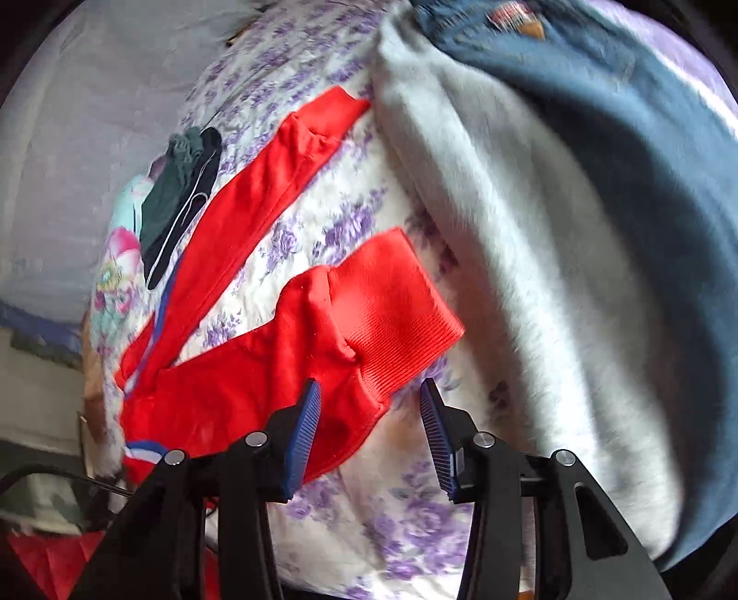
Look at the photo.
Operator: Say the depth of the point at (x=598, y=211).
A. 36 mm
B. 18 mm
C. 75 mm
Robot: C
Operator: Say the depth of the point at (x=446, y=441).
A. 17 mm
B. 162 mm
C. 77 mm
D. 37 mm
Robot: C
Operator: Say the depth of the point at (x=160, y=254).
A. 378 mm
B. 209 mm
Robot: A
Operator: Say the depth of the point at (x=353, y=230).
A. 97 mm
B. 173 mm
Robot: B
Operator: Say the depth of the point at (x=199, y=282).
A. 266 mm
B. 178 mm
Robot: A
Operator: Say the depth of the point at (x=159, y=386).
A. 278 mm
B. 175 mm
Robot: A
